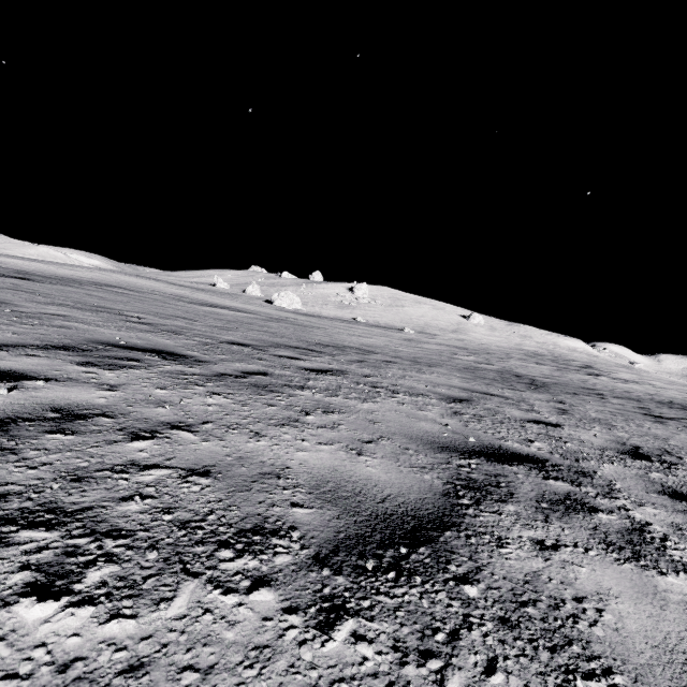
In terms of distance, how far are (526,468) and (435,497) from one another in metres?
1.22

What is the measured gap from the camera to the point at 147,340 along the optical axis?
505 centimetres

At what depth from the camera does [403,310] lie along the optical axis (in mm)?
65562

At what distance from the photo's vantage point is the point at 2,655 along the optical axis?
0.74 m

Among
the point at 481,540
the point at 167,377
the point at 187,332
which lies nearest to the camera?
the point at 481,540

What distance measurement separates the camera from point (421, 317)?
63.7 meters

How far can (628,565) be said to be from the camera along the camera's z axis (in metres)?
1.58

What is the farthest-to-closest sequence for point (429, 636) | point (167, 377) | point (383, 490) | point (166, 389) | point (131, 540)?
point (167, 377), point (166, 389), point (383, 490), point (131, 540), point (429, 636)

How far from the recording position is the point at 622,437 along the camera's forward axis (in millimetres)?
4863

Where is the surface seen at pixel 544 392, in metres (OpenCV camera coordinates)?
(5.63, 1.37, 9.60)

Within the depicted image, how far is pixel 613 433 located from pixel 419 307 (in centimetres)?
6771

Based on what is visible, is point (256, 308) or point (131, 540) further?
point (256, 308)

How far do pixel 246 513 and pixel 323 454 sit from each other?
0.81m

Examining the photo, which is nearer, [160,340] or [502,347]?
[160,340]

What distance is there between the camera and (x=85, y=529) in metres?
1.15

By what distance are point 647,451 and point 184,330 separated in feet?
25.7

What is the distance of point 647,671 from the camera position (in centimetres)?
102

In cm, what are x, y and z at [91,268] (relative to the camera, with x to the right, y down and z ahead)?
(-2432, -721, 3319)

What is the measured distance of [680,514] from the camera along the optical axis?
2.33 metres

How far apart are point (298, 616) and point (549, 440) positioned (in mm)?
3678

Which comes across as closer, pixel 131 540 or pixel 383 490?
pixel 131 540

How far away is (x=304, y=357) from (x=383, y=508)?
5.05 metres

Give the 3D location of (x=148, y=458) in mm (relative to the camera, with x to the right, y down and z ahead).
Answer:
(-963, 570, 1697)
